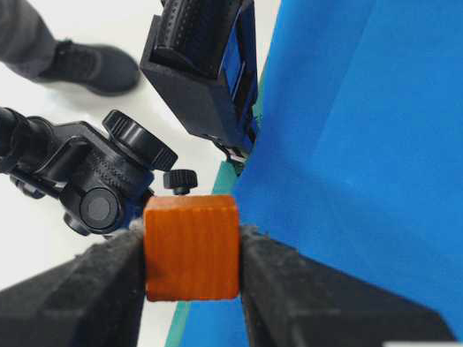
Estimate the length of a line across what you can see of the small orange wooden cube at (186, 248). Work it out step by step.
Physical size ≈ 2.5 cm
Edge pixels: (145, 248), (239, 248)
Size in pixels = 239 − 145 = 94 px
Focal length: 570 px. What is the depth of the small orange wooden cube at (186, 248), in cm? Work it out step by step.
Distance = focal length × physical size ÷ size in pixels = 570 × 2.5 ÷ 94 = 15.2 cm
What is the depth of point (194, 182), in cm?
45.2
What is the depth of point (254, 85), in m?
0.273
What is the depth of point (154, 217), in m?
0.149
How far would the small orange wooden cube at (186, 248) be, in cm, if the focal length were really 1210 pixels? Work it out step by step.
Distance = focal length × physical size ÷ size in pixels = 1210 × 2.5 ÷ 94 = 32.2 cm
